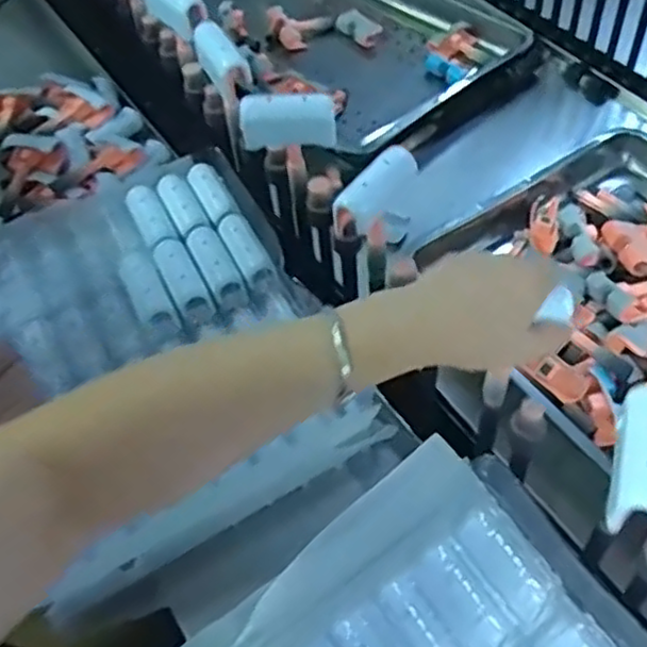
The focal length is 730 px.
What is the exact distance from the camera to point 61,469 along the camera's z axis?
341 mm

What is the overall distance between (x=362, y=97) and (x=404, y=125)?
0.13 m

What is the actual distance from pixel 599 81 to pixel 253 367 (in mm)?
836

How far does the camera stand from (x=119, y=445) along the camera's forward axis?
1.155 feet

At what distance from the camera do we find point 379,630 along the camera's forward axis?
0.45 metres

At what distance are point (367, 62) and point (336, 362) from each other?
2.699 feet

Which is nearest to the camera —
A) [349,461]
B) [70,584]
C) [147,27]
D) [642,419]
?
[642,419]

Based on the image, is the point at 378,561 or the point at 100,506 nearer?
the point at 100,506

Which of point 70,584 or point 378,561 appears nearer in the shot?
point 378,561

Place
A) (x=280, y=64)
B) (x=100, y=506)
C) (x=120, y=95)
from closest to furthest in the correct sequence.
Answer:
(x=100, y=506)
(x=120, y=95)
(x=280, y=64)

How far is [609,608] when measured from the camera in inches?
17.06

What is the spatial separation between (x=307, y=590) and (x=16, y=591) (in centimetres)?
18.9

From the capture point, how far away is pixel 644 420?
39.8 cm

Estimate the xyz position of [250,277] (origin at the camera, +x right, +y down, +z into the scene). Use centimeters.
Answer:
(-6.4, -4.4, 68.2)

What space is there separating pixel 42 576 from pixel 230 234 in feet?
1.36

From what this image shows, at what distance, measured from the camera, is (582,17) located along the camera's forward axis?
1013 mm

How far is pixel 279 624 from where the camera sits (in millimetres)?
458

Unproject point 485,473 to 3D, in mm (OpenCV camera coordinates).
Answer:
(102, 92, 462)

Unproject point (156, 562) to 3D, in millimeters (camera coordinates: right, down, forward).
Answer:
(-118, 172, 587)

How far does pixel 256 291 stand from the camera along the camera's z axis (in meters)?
0.68

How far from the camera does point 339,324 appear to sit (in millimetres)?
405

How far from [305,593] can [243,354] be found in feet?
0.59

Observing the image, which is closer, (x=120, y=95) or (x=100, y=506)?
(x=100, y=506)
